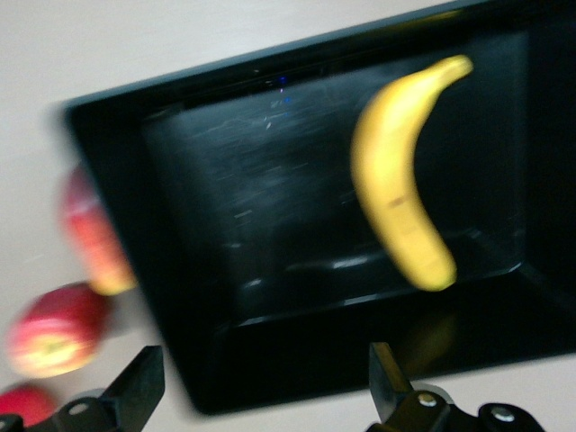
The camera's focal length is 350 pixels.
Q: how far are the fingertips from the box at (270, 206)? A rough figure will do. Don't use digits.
Sixteen centimetres.
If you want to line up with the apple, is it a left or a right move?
Left.
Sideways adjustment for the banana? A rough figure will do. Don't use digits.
Right: nine centimetres.
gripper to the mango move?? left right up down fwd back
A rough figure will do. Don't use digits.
Left: fourteen centimetres / up: four centimetres / forward: ten centimetres.
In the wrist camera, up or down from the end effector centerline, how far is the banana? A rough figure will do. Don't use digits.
Up: nine centimetres.
